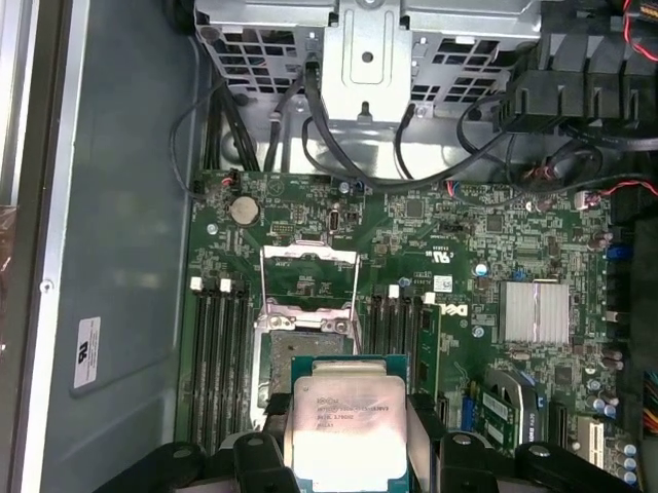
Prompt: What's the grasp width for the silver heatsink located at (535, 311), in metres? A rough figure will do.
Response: Roughly 0.05 metres.

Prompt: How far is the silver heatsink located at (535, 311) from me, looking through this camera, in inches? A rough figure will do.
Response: Roughly 11 inches.

